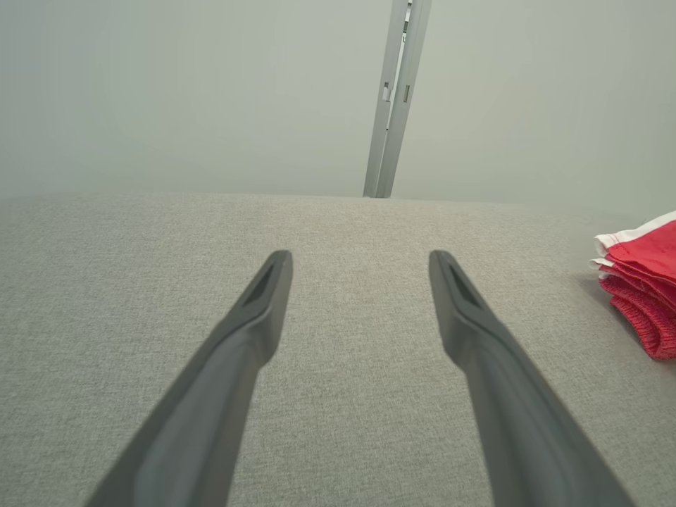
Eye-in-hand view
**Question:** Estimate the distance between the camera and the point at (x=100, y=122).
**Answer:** 65 cm

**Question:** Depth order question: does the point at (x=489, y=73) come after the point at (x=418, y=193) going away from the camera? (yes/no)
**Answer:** No

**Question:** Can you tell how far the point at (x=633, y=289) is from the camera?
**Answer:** 32 cm

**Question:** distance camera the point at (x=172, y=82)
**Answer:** 64 cm

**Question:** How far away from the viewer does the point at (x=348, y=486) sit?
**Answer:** 19 cm

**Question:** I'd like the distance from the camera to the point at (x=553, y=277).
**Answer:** 37 cm

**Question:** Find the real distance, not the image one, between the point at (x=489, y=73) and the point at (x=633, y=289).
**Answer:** 60 cm

